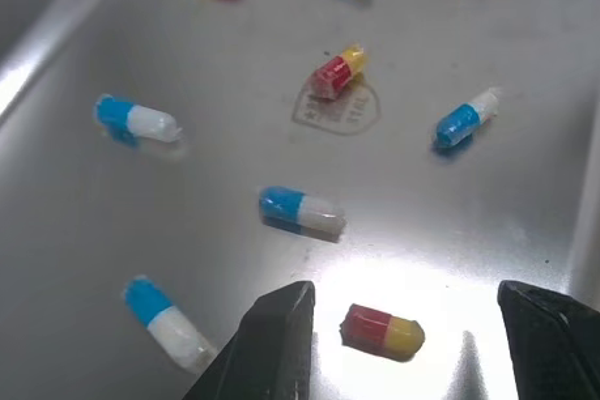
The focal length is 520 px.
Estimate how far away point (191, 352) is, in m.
0.11
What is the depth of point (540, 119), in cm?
14.3
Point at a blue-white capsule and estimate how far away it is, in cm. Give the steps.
Pixel: (289, 205)
Edge pixels: (260, 198), (344, 221)
Span in pixels = sqrt((344 - 260)^2 + (221 - 198)^2) = 87 px
Real span ≈ 2.1 cm
Distance from the camera = focal length * real span / span in pixels = 520 * 2.1 / 87 = 12.6 cm
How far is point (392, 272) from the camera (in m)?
0.12
